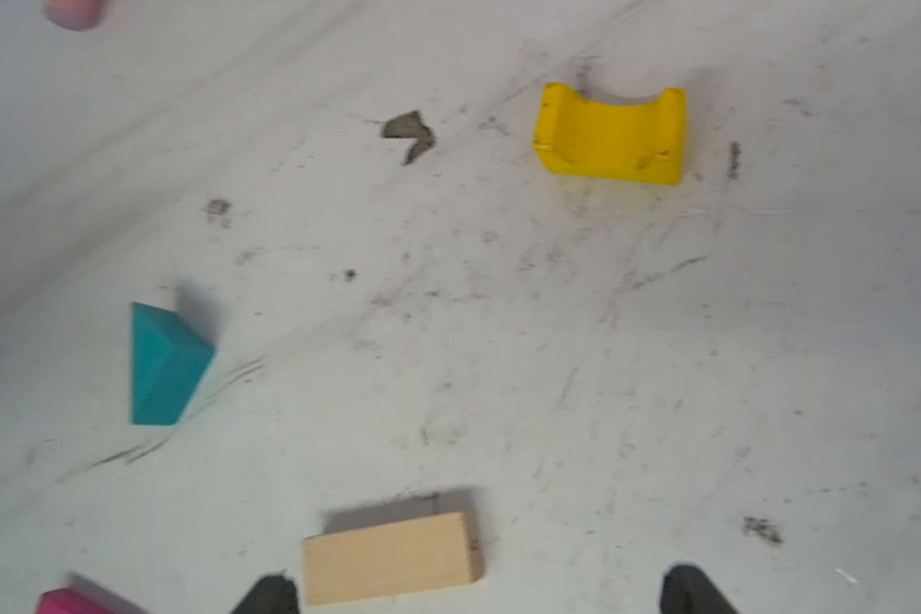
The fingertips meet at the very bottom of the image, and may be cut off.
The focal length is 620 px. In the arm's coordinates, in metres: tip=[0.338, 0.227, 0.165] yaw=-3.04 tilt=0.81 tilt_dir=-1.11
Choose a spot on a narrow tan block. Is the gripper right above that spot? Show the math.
Narrow tan block: at (407, 557)
Where the gripper would land: (614, 498)
Error right in the image: about -0.083 m
Error up in the image: about -0.022 m
Image right, in the arm's axes = (cos(yaw), sin(yaw)) = (cos(-3.04), sin(-3.04)) = (-0.995, -0.101)
Image up, in the arm's axes = (-sin(yaw), cos(yaw)) = (0.101, -0.995)
Move = error right * image right + error up * image up = -0.083 * (-0.995, -0.101) + (-0.022) * (0.101, -0.995) = (0.080, 0.030) m
Target = tip + move = (0.338, 0.227) + (0.080, 0.030) = (0.418, 0.257) m
Distance to move = sqrt(0.080^2 + 0.030^2) = 0.085 m
Lined up (within 0.02 m)? 0.085 >= 0.02, so no
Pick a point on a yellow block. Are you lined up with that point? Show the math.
Yellow block: at (592, 138)
Where the gripper would land: (614, 498)
Error right in the image: about 0.001 m
Error up in the image: about 0.138 m
Image right, in the arm's axes = (cos(yaw), sin(yaw)) = (cos(-3.04), sin(-3.04)) = (-0.995, -0.101)
Image up, in the arm's axes = (-sin(yaw), cos(yaw)) = (0.101, -0.995)
Move = error right * image right + error up * image up = 0.001 * (-0.995, -0.101) + 0.138 * (0.101, -0.995) = (0.013, -0.137) m
Target = tip + move = (0.338, 0.227) + (0.013, -0.137) = (0.351, 0.090) m
Distance to move = sqrt(0.013^2 + (-0.137)^2) = 0.138 m
Lined up (within 0.02 m)? 0.138 >= 0.02, so no
